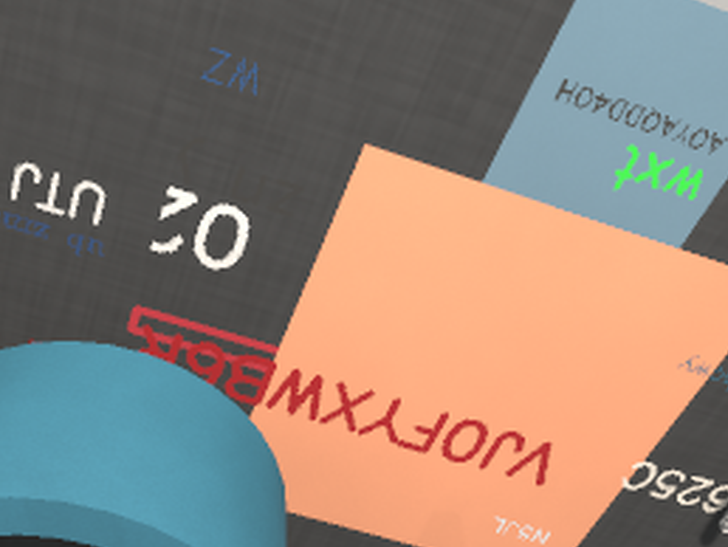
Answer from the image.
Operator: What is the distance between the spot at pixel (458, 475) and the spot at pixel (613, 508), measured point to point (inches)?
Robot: They're about 1.5in apart.
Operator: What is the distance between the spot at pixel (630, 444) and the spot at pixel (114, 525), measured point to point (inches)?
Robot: They're about 4.6in apart.
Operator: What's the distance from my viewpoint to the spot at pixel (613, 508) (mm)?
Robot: Roughly 212mm.
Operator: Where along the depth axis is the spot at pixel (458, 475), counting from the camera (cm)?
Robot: Roughly 20.3cm.
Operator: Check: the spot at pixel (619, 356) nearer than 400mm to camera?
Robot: Yes.
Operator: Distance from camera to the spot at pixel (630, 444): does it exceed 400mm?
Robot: No.
